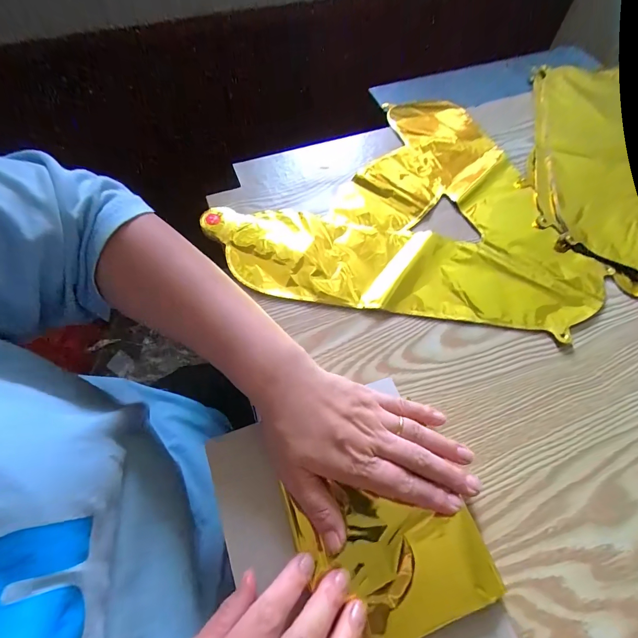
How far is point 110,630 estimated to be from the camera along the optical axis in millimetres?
213

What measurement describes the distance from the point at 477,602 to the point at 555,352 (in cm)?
21.7

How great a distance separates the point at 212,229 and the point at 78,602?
0.305m

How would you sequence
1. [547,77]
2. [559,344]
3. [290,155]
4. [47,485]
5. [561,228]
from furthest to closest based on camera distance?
[547,77] > [290,155] > [561,228] > [559,344] > [47,485]

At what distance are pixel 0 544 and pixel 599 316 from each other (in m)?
0.464

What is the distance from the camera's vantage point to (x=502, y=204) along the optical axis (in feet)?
1.349

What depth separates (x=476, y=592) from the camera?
22.1 cm

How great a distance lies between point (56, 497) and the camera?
163mm

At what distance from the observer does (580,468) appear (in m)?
0.277

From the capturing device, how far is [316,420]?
0.793ft

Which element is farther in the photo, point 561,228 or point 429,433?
point 561,228

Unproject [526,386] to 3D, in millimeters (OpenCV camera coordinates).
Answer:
(183, 59, 308)

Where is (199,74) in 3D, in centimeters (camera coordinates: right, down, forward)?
(-6.4, -13.1, 18.7)

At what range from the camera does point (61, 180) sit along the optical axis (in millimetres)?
233

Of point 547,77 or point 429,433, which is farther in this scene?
point 547,77

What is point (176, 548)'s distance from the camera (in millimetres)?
291

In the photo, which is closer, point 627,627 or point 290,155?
point 627,627

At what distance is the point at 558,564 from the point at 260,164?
0.477m

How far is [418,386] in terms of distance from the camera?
0.305 meters

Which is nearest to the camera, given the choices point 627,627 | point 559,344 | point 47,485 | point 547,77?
point 47,485

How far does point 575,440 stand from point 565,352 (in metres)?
0.081

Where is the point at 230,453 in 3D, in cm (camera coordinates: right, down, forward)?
(-7.2, 11.0, 28.5)

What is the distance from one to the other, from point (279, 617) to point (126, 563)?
113 mm
